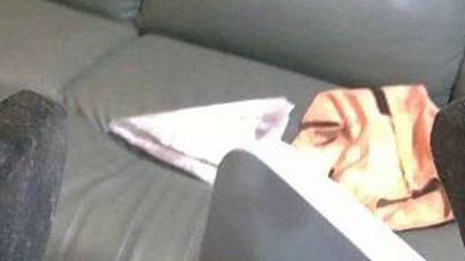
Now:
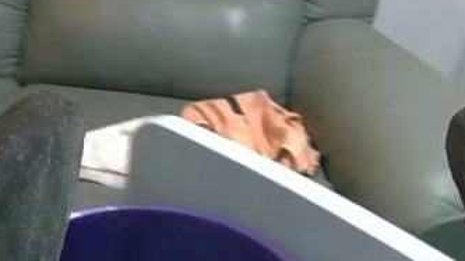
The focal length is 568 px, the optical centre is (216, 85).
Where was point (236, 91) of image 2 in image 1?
[388, 81]
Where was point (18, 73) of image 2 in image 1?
[139, 19]
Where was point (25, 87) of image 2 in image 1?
[142, 37]
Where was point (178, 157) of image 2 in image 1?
[280, 211]
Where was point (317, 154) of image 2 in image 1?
out of view
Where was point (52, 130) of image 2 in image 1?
on the gripper
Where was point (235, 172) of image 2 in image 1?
out of view
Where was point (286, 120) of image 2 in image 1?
hidden
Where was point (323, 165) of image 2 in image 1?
out of view
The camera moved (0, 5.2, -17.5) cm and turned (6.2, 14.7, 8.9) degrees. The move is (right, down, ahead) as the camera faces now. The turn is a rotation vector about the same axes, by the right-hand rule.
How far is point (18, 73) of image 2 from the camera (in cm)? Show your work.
In image 1: (139, 19)
Lens distortion: small
Corrected for the turn = (139, 19) rotated by (-6.2, -14.7, -8.9) degrees = (-22, 104)
Shift in x = -22 − 18 = -40 px
Pixels from centre = -22 − 216 = -238 px
Depth = (focal length × move right − pixels from centre × move ahead) / shift = (568 × 0 − (-238) × (-17.5)) / (-40) = (0 − 4165) / (-40) = -4165 / (-40) = 104.1 cm
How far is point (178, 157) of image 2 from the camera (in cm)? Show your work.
In image 1: (280, 211)
Lens distortion: small
Corrected for the turn = (280, 211) rotated by (-6.2, -14.7, -8.9) degrees = (158, 277)
Shift in y = 277 − 157 = 120 px
Pixels from centre = 277 − 85 = 192 px
Depth = (focal length × move down − pixels from centre × move ahead) / shift = (568 × 5.2 − 192 × (-17.5)) / 120 = (2953.6 − (-3360)) / 120 = 6313.6 / 120 = 52.6 cm
